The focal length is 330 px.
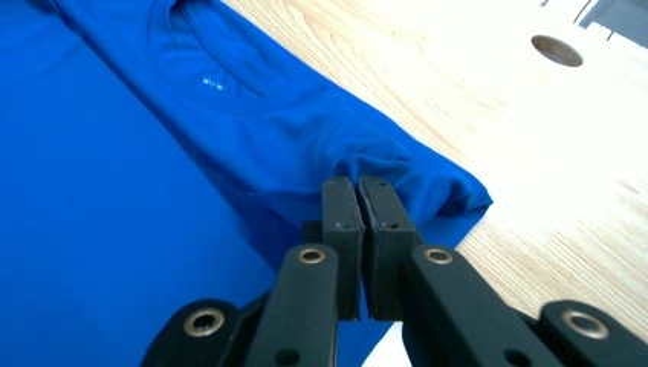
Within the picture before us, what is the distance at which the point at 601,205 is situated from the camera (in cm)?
19.9

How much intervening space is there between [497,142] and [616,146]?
10.2 cm

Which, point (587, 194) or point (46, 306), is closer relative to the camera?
point (46, 306)

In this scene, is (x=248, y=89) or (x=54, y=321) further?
(x=248, y=89)

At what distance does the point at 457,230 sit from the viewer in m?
0.17

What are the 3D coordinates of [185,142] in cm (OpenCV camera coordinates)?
(-7.0, -2.0, 16.8)

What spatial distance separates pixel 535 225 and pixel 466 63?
146 mm

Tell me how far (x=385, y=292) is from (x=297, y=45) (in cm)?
20.1

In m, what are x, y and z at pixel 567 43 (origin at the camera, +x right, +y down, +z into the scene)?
(0.240, -0.137, 0.323)

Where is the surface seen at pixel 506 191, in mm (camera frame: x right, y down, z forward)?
(106, 5, 191)

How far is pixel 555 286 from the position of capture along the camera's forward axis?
0.16 m

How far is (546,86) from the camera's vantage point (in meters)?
0.27

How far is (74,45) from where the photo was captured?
0.19 metres

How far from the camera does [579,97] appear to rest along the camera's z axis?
0.880 feet

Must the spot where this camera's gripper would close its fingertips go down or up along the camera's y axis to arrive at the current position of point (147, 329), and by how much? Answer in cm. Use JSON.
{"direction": "down", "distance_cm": 3.7}

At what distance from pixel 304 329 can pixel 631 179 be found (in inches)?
10.53

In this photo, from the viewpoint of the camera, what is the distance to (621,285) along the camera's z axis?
6.62 inches

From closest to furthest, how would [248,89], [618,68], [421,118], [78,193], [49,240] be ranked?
[49,240]
[78,193]
[248,89]
[421,118]
[618,68]

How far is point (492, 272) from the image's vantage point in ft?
0.52

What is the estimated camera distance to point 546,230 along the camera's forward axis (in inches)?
7.09

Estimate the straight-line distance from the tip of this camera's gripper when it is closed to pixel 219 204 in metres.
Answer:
0.07

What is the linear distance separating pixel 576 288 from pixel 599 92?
205 mm

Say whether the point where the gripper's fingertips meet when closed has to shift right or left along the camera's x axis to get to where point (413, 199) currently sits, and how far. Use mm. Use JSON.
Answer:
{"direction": "right", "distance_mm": 31}

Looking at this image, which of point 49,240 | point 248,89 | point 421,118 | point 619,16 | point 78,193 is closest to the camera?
point 49,240

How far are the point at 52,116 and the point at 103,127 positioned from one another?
0.079ft

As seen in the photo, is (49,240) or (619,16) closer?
(49,240)

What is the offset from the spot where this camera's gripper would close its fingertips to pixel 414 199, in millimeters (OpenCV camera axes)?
(31, 1, 33)
